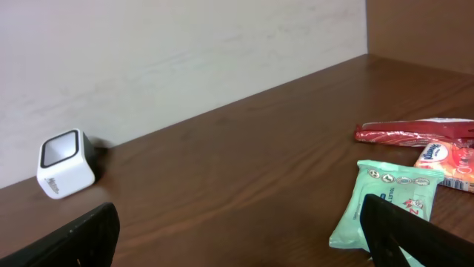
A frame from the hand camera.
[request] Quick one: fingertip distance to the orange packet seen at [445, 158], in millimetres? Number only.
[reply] 285
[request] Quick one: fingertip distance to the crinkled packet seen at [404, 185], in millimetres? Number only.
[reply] 218
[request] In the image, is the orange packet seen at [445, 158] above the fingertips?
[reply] yes
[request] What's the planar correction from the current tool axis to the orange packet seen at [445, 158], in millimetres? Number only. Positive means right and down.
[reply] (230, 63)
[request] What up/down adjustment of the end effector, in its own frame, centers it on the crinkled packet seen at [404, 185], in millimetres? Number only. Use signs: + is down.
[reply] 73
